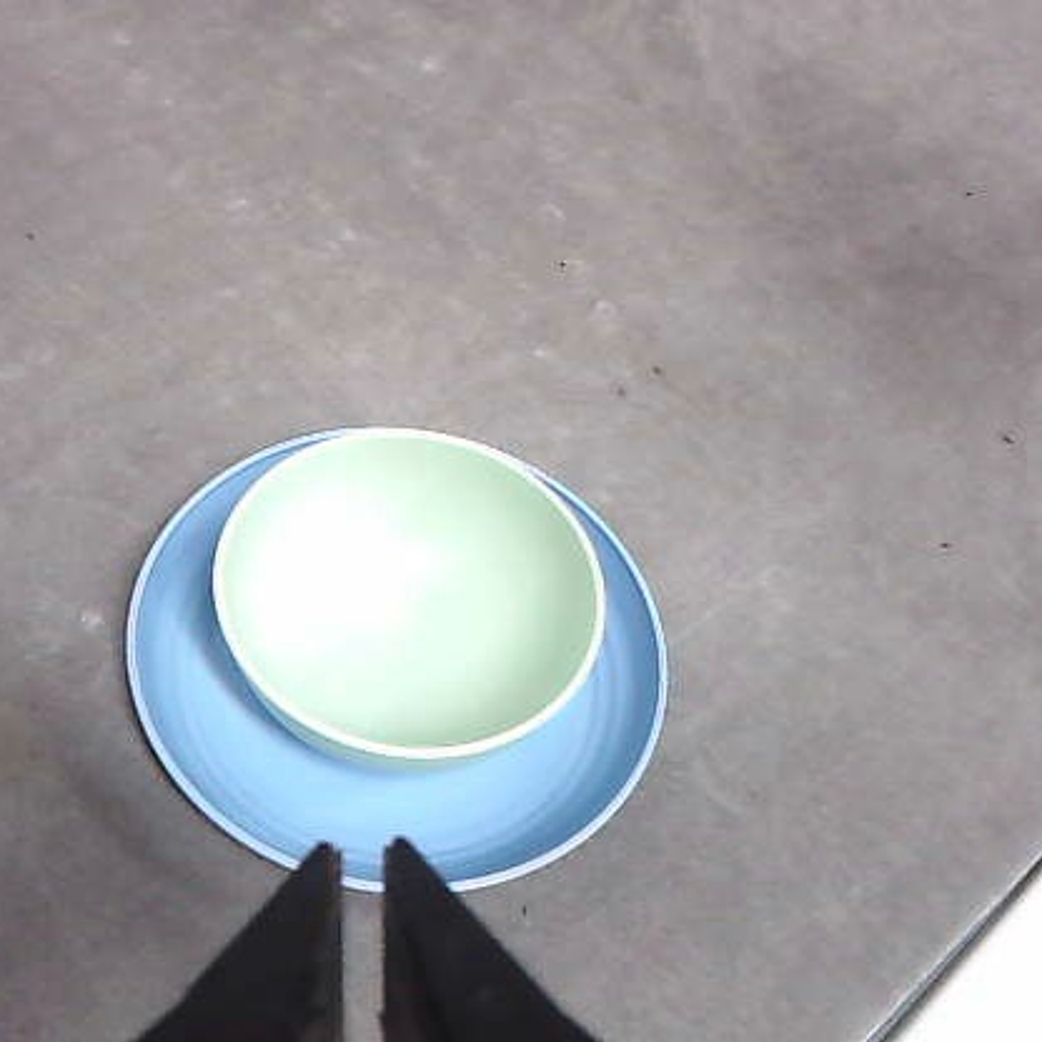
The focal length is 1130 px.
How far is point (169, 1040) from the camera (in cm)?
8.2
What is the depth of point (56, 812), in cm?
40.0
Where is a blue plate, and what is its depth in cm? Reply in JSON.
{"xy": [499, 815], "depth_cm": 40.6}
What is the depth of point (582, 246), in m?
0.587
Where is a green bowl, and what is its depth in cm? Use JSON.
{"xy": [409, 599], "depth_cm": 45.1}
